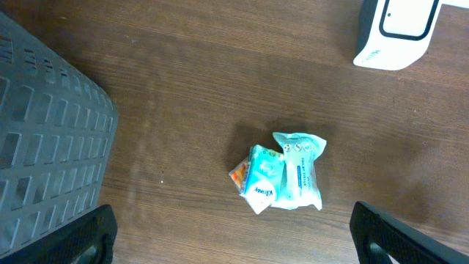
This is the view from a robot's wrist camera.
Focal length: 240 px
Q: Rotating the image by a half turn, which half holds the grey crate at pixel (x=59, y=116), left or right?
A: right
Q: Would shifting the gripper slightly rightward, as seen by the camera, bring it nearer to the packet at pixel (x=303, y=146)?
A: yes
